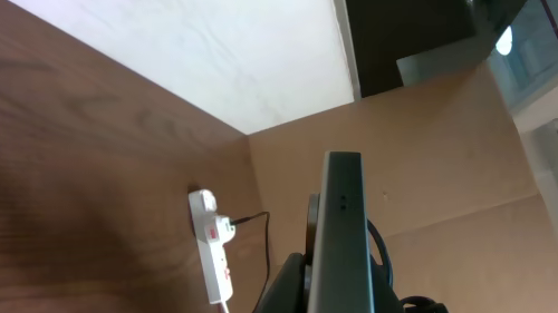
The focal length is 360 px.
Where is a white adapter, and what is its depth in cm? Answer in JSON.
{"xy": [214, 230], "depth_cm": 64.5}
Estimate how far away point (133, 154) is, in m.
0.552
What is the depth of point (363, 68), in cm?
91.7
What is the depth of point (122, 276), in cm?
45.6
